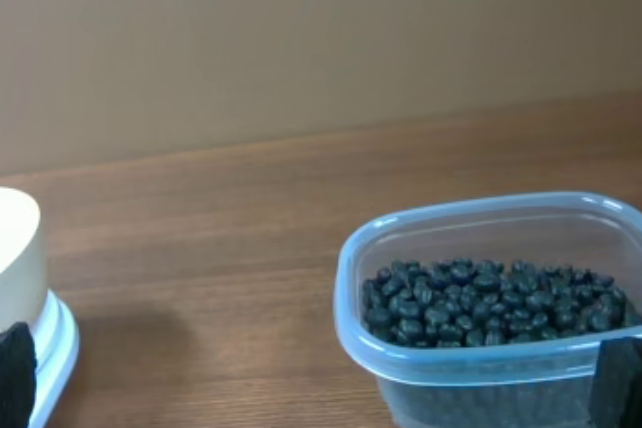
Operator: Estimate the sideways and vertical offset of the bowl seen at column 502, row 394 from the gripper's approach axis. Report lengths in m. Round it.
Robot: right: 0.08 meters, down: 0.13 meters
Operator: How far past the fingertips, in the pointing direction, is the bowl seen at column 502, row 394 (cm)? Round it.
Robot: ~11 centimeters
